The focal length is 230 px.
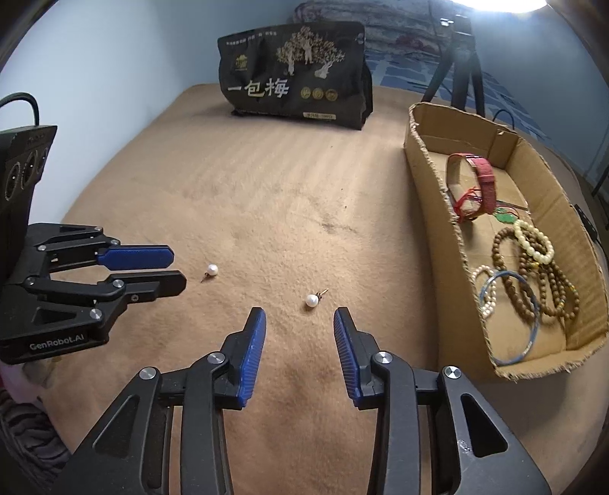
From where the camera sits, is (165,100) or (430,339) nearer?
(430,339)

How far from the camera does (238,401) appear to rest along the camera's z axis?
0.200 feet

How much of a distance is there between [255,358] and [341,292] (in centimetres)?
8.5

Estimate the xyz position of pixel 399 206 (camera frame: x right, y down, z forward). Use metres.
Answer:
(0.087, -0.041, 0.190)

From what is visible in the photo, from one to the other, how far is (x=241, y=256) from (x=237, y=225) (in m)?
0.03

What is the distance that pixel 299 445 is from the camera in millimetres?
104

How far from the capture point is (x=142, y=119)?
39.1 centimetres

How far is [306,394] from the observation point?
4.79 inches

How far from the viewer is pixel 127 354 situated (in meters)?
0.14

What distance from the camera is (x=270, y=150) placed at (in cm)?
25.7

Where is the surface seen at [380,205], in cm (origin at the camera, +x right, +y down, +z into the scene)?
(7.0, -4.1, 19.3)

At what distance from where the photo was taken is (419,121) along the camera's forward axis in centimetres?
20.4

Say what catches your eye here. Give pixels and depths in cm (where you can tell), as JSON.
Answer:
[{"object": "cardboard box", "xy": [430, 179], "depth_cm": 13.7}, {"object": "tripod", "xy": [459, 61]}]

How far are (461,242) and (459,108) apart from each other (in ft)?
0.72

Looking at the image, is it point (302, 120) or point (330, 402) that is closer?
point (330, 402)

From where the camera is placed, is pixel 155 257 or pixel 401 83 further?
pixel 401 83

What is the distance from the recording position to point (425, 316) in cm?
13.7

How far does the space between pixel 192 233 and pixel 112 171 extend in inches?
12.01
